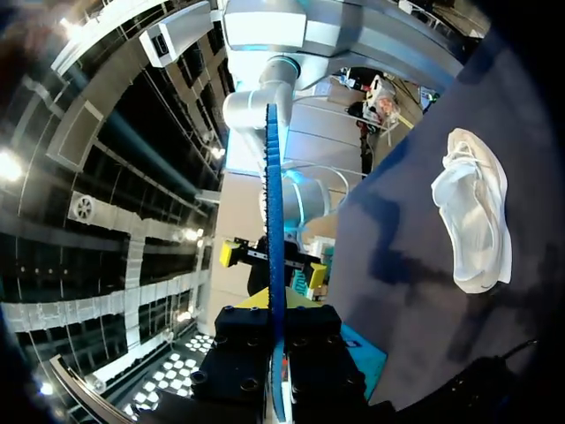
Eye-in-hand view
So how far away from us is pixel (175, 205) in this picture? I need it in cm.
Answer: Approximately 551 centimetres
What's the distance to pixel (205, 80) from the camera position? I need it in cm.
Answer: Approximately 430 centimetres
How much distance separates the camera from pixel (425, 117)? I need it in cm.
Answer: Approximately 34 centimetres
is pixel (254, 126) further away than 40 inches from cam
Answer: No
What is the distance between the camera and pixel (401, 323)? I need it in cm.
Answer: Approximately 34 centimetres
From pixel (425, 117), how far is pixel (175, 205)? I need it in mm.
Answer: Approximately 6486 millimetres
